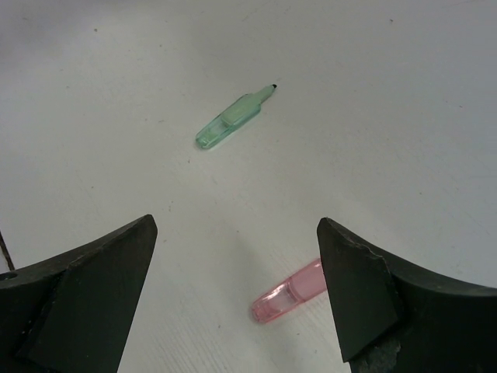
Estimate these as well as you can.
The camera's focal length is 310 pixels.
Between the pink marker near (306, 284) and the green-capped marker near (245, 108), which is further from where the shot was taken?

The green-capped marker is the more distant one.

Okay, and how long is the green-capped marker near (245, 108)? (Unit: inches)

close to 4.6 in

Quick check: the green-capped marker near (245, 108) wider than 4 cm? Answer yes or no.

no

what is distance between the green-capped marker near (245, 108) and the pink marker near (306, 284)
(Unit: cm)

Best guess: 19.8 cm.

